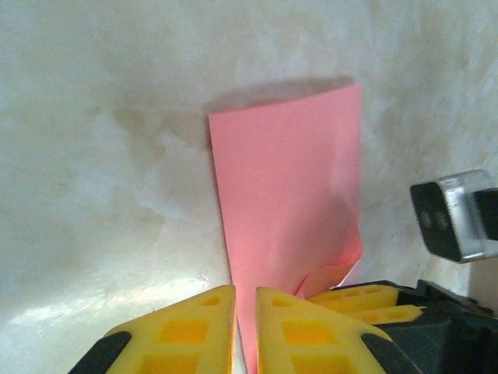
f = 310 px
Question: By how much should the gripper move forward to bring its tips level with the paper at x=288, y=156?
(A) 7.1 centimetres
(B) 11.7 centimetres
Answer: A

Question: Is the closest approach of the TCP's axis to the paper within 5 centimetres?
(A) Yes
(B) No
Answer: A

